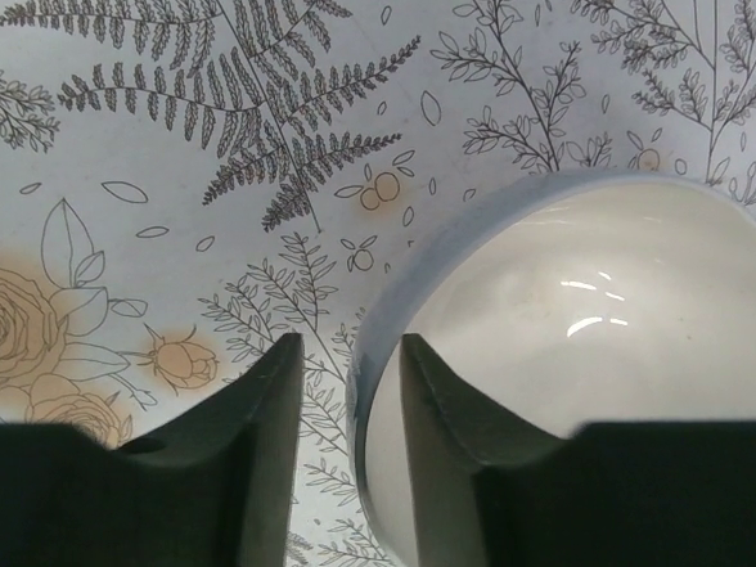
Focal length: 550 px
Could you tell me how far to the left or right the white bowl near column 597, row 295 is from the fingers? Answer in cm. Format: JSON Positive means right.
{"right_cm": 7.7}

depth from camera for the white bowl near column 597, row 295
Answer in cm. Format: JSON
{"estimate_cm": 17.6}

